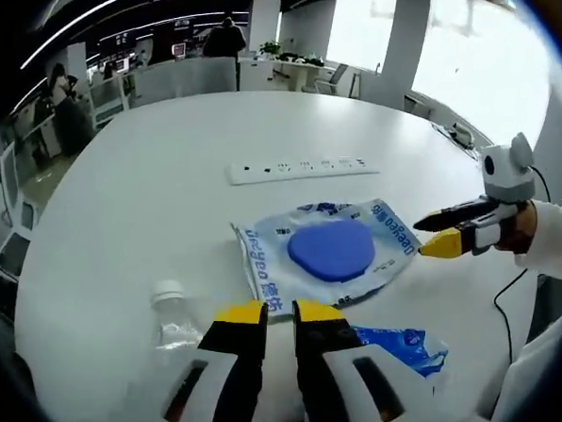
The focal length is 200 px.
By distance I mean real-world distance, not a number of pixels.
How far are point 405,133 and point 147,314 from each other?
0.870 metres

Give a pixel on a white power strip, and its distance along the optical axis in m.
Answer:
[304,168], 0.335 m

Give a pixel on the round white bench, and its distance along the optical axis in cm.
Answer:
(161, 168), 30.0 cm

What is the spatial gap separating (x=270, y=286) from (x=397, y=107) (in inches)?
60.85

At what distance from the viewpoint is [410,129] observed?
2.226 ft

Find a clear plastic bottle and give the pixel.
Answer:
(176, 324)

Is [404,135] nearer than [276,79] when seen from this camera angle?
Yes

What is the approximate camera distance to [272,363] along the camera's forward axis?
134 mm

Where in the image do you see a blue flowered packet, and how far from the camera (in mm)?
(402,347), 138 mm

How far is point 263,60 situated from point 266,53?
524mm

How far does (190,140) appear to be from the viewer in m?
0.375

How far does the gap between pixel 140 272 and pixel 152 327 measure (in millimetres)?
65

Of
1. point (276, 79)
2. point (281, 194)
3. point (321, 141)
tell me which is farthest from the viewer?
point (276, 79)

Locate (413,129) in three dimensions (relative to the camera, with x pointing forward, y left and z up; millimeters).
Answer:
(701, -598, 368)

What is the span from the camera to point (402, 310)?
0.576 ft

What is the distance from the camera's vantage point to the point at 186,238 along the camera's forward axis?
0.213 meters

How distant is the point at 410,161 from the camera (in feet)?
1.434

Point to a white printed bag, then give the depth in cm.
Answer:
[326, 258], 20.2 cm

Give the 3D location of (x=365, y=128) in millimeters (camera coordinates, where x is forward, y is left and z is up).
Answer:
(539, -259, 253)

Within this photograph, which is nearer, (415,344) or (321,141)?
(415,344)

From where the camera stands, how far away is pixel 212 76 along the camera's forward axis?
69.8cm

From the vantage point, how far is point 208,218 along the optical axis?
0.238 meters
